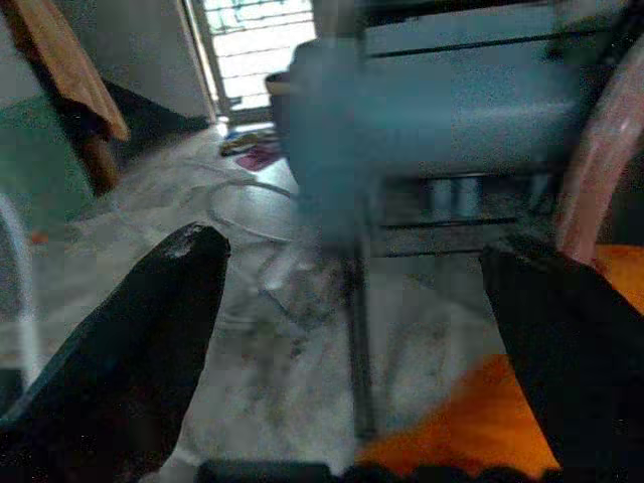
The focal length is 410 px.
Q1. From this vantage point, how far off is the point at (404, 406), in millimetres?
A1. About 826 mm from the camera.

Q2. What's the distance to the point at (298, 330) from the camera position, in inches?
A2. About 37.8 in.

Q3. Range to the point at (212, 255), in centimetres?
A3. The camera is 8.8 cm from the point at (212, 255).

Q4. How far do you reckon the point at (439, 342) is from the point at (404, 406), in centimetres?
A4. ~17.0 cm

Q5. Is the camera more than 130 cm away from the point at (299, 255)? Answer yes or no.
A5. no

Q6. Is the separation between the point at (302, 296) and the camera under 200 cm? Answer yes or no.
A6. yes

